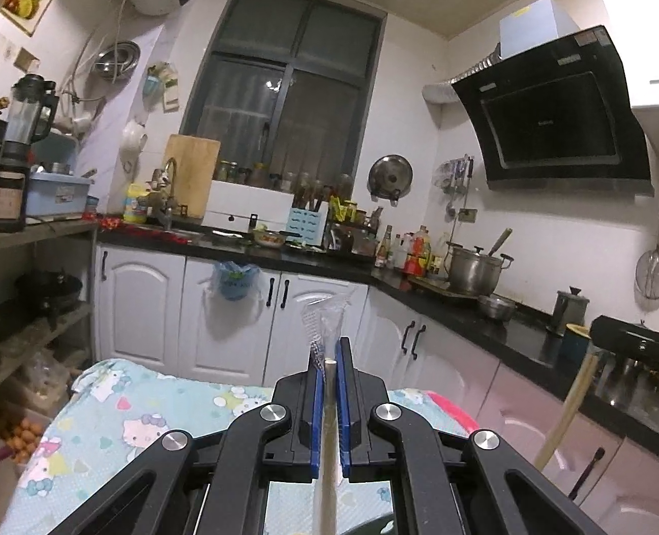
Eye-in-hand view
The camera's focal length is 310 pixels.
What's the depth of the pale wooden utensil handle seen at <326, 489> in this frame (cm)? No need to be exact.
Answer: 10 cm
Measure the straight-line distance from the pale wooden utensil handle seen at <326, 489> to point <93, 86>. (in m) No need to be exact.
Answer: 1.87 m
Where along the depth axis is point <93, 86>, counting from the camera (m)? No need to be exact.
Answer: 1.07 m
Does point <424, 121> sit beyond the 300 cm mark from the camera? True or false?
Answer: False
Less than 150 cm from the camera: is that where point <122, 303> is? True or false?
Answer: True
